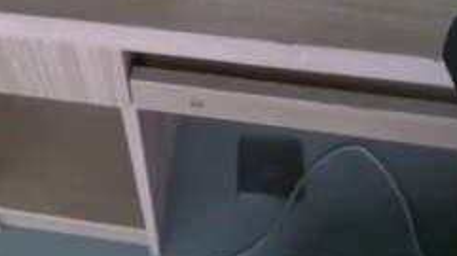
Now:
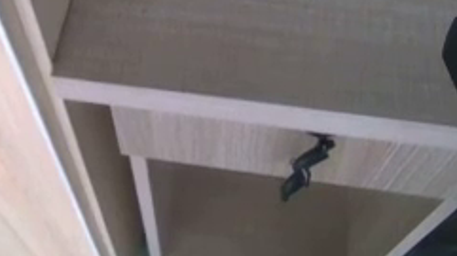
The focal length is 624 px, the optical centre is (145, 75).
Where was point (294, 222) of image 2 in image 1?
[111, 170]
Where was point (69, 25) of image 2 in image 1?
out of view
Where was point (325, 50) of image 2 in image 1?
out of view
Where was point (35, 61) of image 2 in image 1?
out of view
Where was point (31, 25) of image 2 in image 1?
out of view
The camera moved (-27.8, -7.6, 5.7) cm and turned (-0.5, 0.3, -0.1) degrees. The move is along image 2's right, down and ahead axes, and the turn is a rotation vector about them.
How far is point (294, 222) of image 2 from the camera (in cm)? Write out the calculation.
In image 1: (111, 170)
Lens distortion: small
With the camera's turn undone = (111, 170) rotated by (0.5, -0.3, 0.1) degrees = (108, 164)
Parallax in x = 108 - 294 = -186 px
Pixels from centre = 108 - 145 = -37 px
Depth = (focal length * move right - pixels from centre * move ahead) / parallax = (624 * (-27.8) - (-37) * 5.7) / (-186) = (-17347.2 - (-210.9)) / (-186) = -17136.3 / (-186) = 92.1 cm
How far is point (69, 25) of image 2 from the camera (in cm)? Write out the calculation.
In image 1: out of view, so can't triangulate
Depth ~ 40.2 cm
